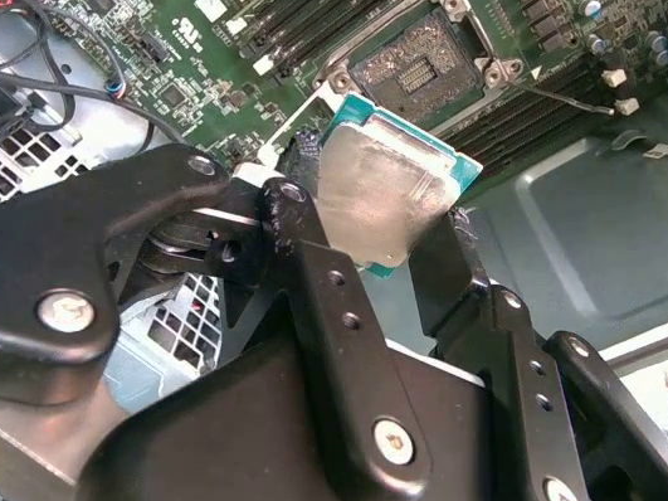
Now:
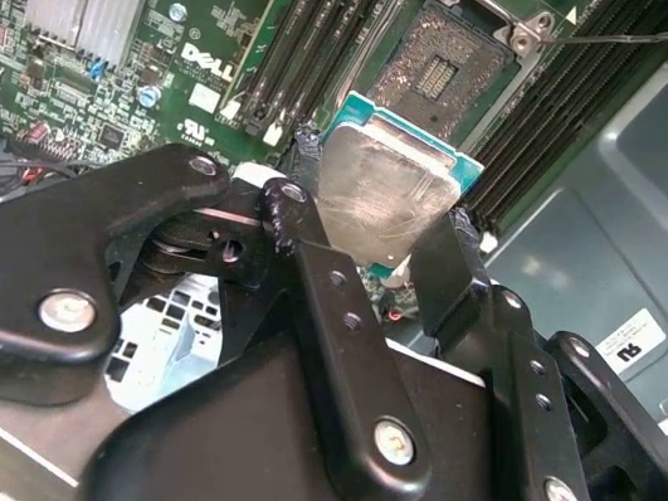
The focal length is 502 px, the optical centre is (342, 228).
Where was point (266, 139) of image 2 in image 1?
[255, 65]
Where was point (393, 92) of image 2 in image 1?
[378, 72]
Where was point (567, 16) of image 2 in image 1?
[533, 71]
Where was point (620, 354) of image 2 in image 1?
hidden
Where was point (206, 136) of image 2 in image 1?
[197, 42]
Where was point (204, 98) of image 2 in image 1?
[210, 6]
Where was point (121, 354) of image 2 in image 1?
hidden
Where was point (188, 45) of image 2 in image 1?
out of view
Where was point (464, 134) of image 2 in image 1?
hidden
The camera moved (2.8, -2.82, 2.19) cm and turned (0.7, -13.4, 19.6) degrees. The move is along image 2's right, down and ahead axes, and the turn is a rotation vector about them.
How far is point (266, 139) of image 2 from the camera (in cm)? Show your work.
Same point in image 1: (255, 65)
Lens distortion: small
With the camera's turn undone = (255, 65) rotated by (-0.7, 13.4, -19.6) degrees = (324, 93)
Shift in x = 324 − 266 = 58 px
Pixels from centre = 324 − 342 = -18 px
Depth = (focal length × move right − pixels from centre × move ahead) / shift = (502 × 2.8 − (-18) × 2.19) / 58 = (1405.6 − (-39.42)) / 58 = 1445.02 / 58 = 24.9 cm
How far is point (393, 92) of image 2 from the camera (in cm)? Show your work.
Same point in image 1: (378, 72)
Lens distortion: small
With the camera's turn undone = (378, 72) rotated by (-0.7, 13.4, -19.6) degrees = (441, 50)
Shift in x = 441 − 393 = 48 px
Pixels from centre = 441 − 342 = 99 px
Depth = (focal length × move right − pixels from centre × move ahead) / shift = (502 × 2.8 − 99 × 2.19) / 48 = (1405.6 − 216.81) / 48 = 1188.79 / 48 = 24.8 cm
